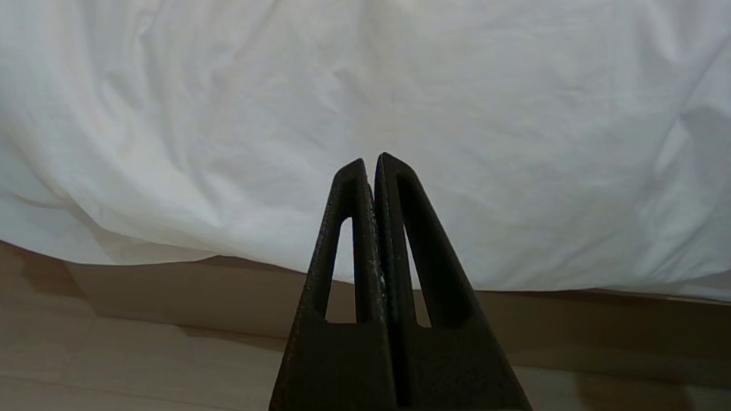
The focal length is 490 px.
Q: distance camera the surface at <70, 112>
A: ~0.335 m
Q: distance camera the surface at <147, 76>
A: ~0.358 m
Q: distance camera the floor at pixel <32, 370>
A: ~0.778 m
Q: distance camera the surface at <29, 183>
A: ~0.561 m
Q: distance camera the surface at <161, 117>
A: ~0.355 m
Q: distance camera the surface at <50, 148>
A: ~0.336 m
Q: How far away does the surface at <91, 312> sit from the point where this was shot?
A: ~0.849 m
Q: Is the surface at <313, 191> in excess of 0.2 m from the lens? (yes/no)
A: Yes
